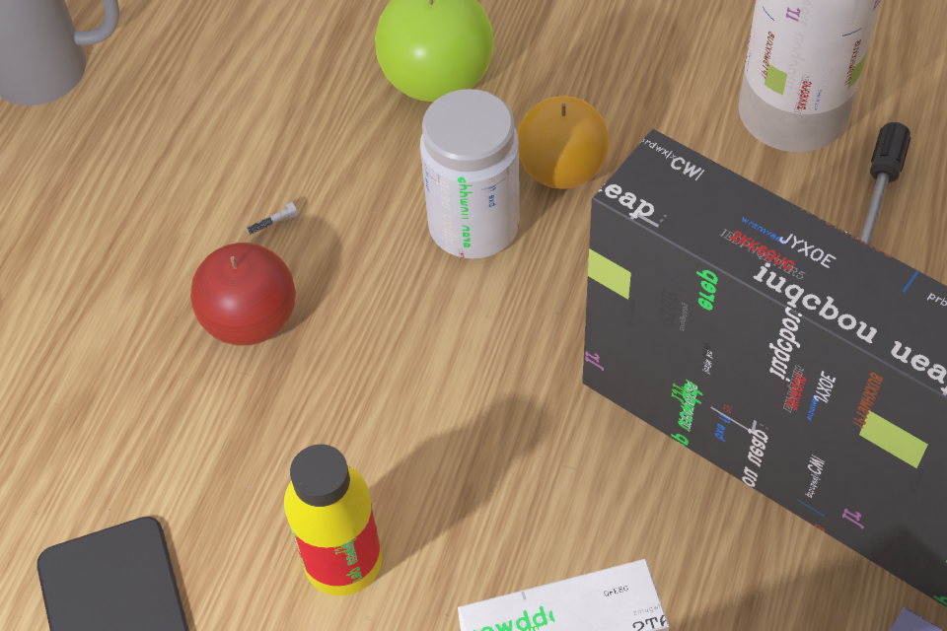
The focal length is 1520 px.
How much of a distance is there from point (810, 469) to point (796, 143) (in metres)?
0.275

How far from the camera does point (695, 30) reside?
3.600ft

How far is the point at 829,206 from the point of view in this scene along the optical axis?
1010 mm

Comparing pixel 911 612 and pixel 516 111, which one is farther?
pixel 516 111

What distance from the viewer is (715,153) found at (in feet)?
3.402

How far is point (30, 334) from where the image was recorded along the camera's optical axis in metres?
0.978

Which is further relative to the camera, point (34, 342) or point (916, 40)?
point (916, 40)

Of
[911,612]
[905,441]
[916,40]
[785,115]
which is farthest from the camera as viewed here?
[916,40]

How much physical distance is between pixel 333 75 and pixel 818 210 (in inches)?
13.85

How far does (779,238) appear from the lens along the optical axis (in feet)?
2.507

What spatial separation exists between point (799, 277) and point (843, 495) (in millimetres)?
153

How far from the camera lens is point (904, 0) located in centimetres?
110.5

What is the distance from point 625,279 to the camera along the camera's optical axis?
2.688 ft

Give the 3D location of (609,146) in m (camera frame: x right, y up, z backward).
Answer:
(0.090, 0.112, -1.010)

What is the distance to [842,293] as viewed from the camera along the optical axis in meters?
0.745

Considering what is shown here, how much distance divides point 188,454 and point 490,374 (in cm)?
19.1

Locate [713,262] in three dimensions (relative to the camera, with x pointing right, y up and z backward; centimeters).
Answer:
(11.9, 2.6, -75.8)
